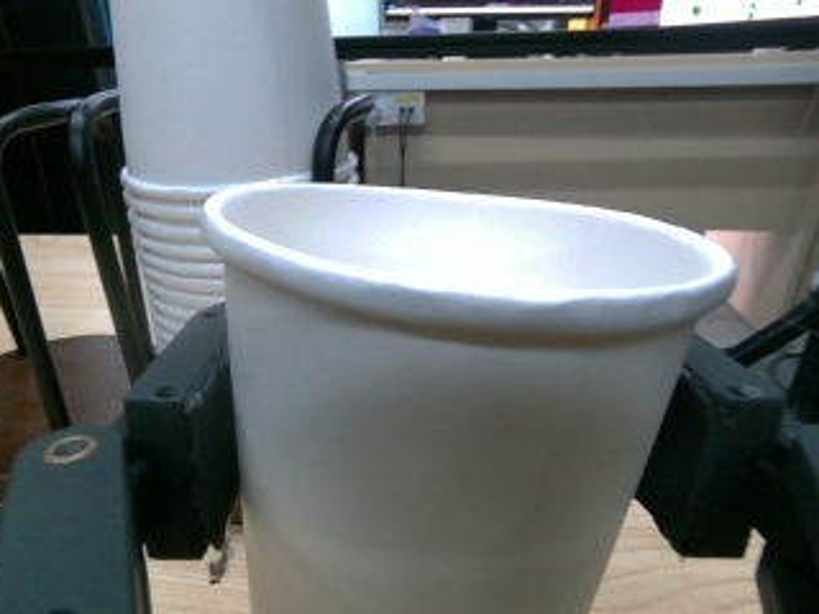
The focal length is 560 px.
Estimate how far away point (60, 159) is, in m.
1.288
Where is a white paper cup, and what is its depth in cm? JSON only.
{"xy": [461, 326], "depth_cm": 5.1}
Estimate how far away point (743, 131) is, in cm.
130.3
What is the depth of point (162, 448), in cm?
7.0
